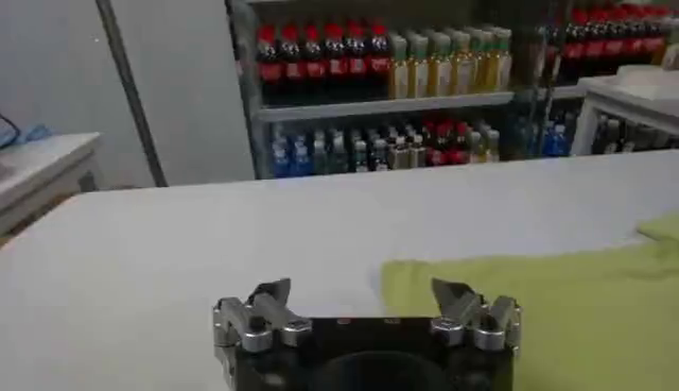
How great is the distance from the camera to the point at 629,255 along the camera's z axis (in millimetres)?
335

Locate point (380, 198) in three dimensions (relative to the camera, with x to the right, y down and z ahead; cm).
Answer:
(5.3, -0.2, 46.6)

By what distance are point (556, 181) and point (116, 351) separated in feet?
1.77

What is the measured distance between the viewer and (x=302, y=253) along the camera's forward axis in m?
0.37

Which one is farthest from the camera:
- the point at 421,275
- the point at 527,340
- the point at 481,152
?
the point at 481,152

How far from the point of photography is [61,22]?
1.50m

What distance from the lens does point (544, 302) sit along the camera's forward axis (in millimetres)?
289

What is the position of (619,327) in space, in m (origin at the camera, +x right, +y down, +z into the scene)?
(0.212, 0.097, 0.264)

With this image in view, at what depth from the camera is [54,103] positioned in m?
1.64

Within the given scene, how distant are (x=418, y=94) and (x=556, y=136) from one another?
570mm

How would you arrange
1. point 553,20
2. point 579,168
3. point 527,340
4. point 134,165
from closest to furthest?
point 527,340
point 579,168
point 553,20
point 134,165

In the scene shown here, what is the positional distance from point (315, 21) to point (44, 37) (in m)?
1.22

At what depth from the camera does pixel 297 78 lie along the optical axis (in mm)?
1146

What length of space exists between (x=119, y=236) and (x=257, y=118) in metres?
0.80

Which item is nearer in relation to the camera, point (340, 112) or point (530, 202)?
point (530, 202)

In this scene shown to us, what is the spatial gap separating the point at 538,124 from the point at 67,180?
1.33 meters

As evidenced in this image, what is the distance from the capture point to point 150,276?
34.8cm

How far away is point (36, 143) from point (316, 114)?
73.3 centimetres

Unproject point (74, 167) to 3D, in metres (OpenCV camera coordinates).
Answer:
(-0.561, -0.069, 0.732)

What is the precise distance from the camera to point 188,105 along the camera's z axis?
1.69 m

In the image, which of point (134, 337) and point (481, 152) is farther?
point (481, 152)

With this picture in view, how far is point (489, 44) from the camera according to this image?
1.16m

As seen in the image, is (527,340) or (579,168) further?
(579,168)
